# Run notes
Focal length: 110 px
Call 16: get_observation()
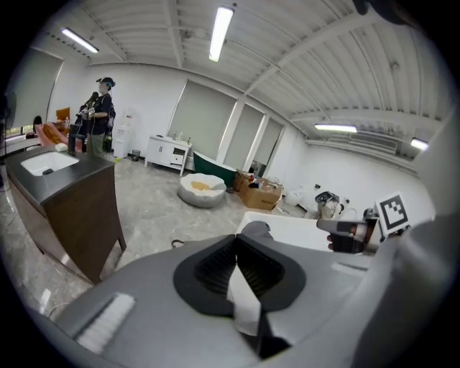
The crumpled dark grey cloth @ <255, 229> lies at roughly 0.59 meters from the camera.
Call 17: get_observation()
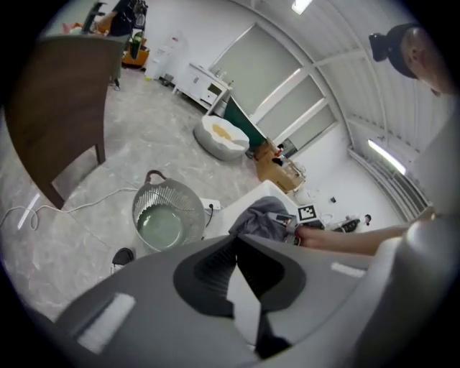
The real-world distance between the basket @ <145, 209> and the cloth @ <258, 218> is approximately 0.57 meters.
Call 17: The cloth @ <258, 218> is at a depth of 0.34 meters.
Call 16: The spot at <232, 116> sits 2.89 meters from the camera.
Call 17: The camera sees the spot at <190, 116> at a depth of 1.69 meters.
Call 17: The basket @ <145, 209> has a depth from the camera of 0.47 meters.
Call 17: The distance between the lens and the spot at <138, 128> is 0.82 meters.
